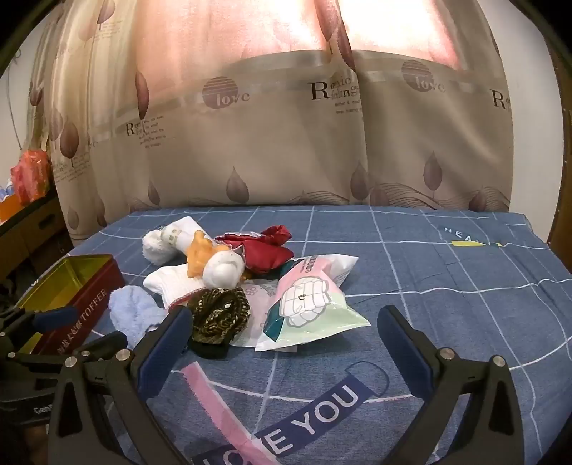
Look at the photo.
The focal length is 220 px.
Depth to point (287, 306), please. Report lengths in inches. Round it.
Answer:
Maybe 7 inches.
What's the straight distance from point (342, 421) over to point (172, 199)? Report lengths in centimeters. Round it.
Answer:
The distance is about 60 centimeters.
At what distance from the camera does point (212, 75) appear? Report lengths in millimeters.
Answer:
Around 360 millimeters.
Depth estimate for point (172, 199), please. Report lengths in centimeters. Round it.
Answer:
Point (172, 199) sits about 54 centimeters away.
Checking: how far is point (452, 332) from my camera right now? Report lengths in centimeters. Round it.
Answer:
Depth: 16 centimeters.
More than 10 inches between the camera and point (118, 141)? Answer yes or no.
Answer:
yes
